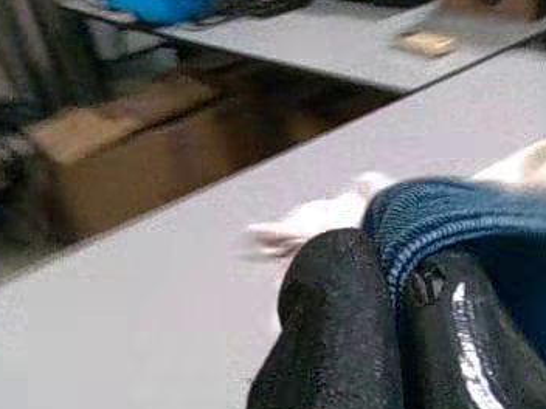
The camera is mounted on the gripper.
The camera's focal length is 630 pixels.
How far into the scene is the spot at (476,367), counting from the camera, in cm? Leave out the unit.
6.1

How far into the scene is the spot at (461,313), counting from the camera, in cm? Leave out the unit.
6.7

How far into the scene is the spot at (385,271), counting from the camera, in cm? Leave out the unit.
8.0

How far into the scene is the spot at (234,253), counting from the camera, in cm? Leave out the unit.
60.2

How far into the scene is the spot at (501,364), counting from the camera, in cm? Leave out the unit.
6.2

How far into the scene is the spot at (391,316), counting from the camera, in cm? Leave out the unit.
7.2

